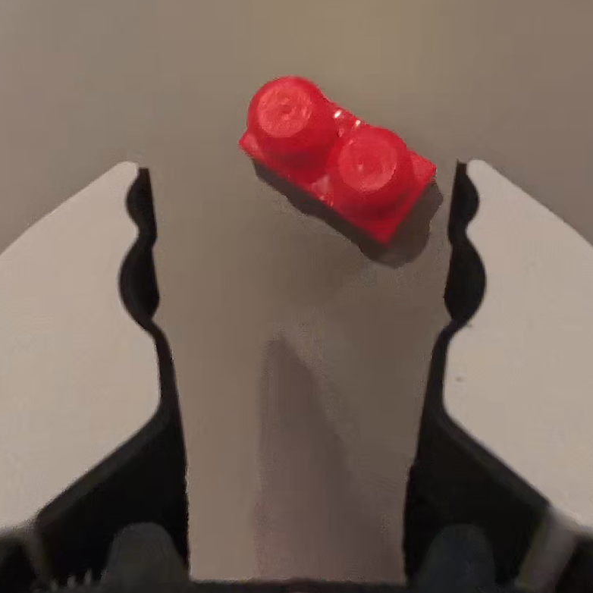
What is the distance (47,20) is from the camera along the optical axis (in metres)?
0.249

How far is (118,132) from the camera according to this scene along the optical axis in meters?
0.240

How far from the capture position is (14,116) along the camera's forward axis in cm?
25.0

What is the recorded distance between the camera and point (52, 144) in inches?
9.66
